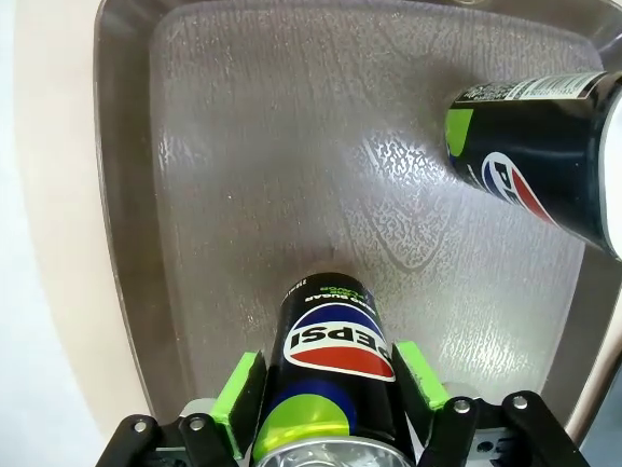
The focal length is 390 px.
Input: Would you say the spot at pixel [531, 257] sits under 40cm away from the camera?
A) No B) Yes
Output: B)
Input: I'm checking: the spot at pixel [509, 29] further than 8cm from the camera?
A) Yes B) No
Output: A)
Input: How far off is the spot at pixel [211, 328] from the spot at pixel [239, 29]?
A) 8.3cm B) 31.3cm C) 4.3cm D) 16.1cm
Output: D)
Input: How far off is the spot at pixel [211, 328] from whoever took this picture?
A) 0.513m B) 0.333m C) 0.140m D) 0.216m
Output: D)
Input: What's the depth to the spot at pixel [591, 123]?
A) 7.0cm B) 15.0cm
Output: A)
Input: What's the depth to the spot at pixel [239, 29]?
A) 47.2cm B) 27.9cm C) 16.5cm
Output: C)
